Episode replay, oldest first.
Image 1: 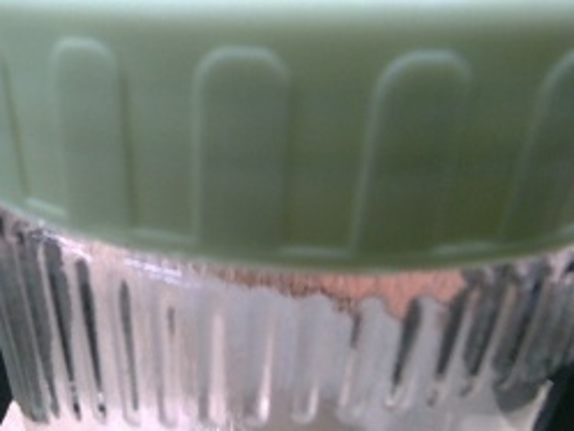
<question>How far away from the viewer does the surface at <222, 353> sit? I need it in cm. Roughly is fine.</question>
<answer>The camera is 5 centimeters from the surface at <222, 353>.</answer>
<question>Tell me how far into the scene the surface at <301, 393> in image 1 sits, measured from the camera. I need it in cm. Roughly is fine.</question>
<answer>5 centimeters.</answer>
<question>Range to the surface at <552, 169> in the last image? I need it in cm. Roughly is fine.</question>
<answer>Close to 5 centimeters.</answer>
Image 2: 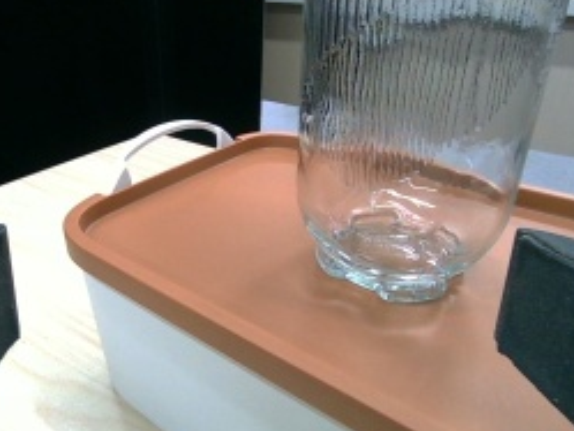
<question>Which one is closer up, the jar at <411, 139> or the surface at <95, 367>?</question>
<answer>The closer one is the jar at <411, 139>.</answer>
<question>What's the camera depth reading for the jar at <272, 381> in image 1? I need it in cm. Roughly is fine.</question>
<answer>Depth: 5 centimeters.</answer>
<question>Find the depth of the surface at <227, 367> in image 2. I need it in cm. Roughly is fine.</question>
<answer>It's about 18 centimeters away.</answer>
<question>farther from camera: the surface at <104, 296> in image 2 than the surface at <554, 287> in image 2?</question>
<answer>Yes.</answer>
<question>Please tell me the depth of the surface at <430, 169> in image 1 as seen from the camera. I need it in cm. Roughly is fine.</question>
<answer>Somewhere near 4 centimeters.</answer>
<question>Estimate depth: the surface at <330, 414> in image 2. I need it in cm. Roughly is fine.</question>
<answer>Roughly 15 centimeters from the viewpoint.</answer>
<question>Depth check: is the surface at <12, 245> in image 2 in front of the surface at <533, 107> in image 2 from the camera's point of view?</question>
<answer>No.</answer>
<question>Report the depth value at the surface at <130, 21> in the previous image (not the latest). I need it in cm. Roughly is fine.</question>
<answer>It's about 3 centimeters away.</answer>
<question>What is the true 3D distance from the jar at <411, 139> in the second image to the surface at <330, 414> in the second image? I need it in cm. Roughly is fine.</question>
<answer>Looks like 9 centimeters.</answer>
